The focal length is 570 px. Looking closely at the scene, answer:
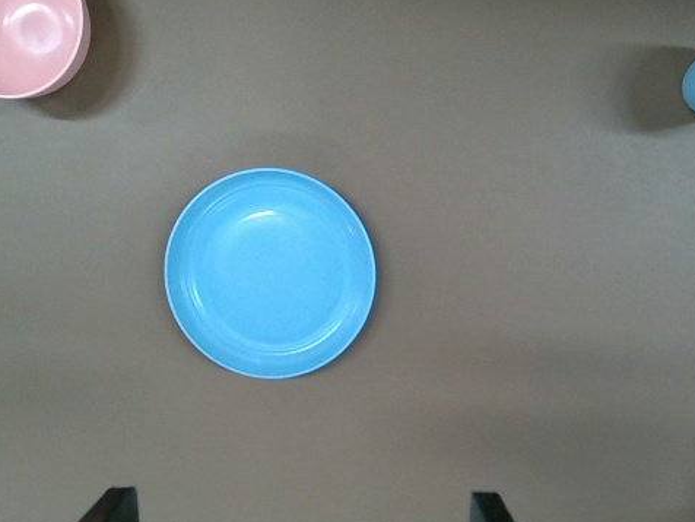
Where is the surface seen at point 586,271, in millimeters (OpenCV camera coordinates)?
(231, 10, 546)

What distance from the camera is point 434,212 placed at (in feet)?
1.789

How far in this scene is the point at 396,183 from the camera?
21.40 inches

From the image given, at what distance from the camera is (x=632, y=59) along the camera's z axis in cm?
53.0

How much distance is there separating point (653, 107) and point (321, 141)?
311 mm

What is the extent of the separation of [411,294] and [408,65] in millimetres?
214

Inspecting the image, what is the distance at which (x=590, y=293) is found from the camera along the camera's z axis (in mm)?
548

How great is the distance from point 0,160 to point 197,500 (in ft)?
1.287

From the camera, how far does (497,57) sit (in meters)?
0.532

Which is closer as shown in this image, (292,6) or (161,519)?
(292,6)

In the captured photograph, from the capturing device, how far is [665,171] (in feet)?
1.763

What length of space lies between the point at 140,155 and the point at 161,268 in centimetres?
10.9

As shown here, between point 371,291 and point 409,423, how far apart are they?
0.143 m

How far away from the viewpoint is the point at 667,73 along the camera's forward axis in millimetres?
530

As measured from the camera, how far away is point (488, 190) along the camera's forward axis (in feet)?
1.779

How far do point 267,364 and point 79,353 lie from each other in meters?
0.194

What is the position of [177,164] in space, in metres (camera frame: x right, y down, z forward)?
(-0.163, -0.091, 0.546)

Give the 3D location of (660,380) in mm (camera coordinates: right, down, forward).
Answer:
(312, 120, 554)

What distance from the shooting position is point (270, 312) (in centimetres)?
55.0
